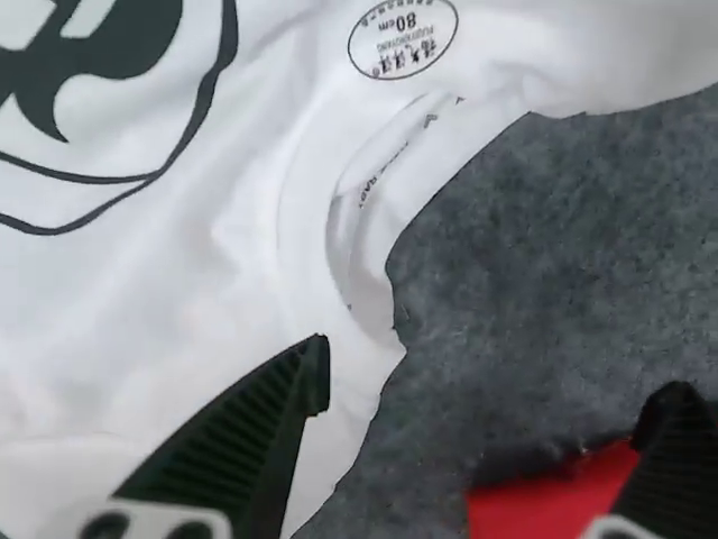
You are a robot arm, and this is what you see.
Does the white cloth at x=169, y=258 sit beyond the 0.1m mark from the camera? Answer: yes
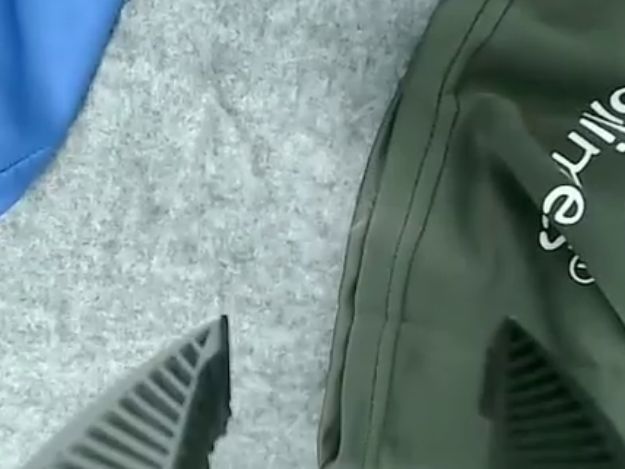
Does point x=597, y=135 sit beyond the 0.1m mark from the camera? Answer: yes
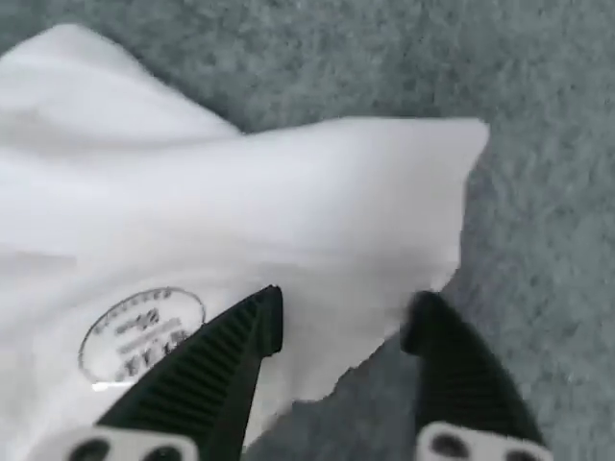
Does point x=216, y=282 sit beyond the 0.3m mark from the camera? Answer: no
